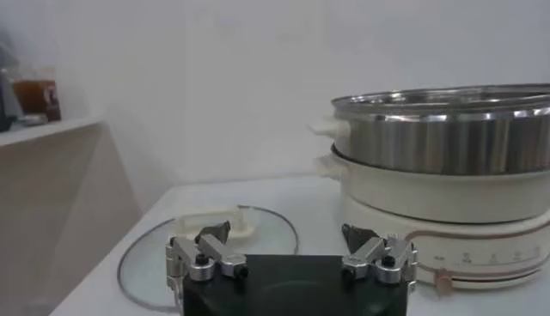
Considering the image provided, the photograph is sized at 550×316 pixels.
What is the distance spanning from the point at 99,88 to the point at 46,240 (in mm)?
498

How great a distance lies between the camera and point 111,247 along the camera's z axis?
84.1cm

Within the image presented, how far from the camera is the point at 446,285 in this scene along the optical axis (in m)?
0.327

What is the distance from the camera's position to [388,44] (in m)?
0.688

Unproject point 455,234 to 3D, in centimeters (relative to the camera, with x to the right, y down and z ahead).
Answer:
(19.6, 8.3, 30.8)

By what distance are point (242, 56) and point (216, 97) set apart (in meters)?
0.122

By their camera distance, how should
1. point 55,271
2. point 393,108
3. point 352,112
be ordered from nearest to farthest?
point 393,108
point 352,112
point 55,271

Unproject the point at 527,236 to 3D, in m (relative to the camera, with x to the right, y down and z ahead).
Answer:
(0.272, 0.084, 0.304)

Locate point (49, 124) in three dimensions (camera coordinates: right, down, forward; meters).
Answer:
(-0.509, -0.078, 0.627)

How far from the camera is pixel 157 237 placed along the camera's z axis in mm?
538

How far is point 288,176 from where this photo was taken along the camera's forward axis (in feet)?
2.547

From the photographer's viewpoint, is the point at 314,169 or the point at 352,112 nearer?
the point at 352,112

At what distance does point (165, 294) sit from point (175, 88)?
494mm

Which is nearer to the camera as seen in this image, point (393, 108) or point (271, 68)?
point (393, 108)

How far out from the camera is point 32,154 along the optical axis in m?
0.750

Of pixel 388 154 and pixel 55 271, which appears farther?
pixel 55 271

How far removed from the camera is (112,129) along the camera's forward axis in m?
0.736

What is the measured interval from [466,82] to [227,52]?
603mm

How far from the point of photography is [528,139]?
0.882ft

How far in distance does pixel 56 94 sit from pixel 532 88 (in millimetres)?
917

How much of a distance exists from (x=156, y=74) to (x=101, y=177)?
33.0cm

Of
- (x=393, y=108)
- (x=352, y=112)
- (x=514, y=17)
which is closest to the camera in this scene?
(x=393, y=108)

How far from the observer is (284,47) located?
2.252 ft
